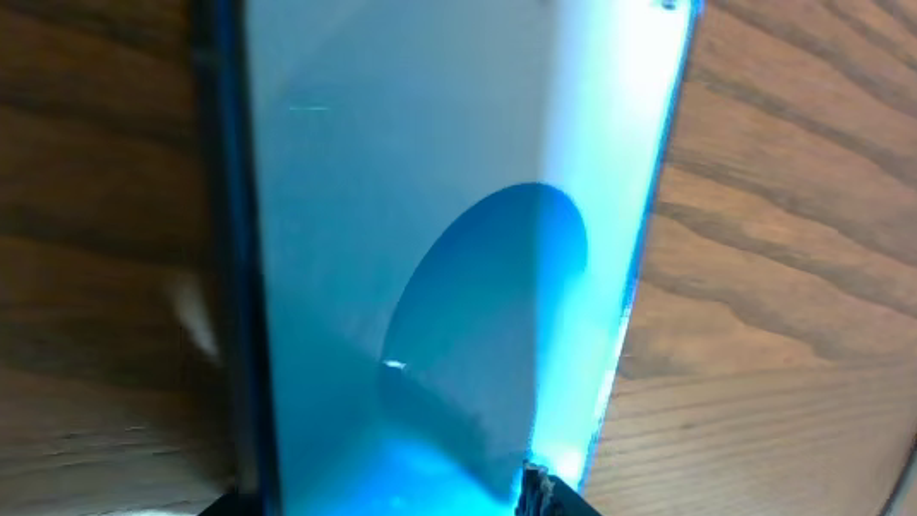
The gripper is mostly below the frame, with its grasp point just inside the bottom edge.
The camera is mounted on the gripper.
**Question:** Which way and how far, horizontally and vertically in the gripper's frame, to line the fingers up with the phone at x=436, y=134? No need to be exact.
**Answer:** Go 0.01 meters right and 0.06 meters up.

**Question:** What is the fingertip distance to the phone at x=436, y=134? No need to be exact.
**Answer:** That's about 0.06 meters.

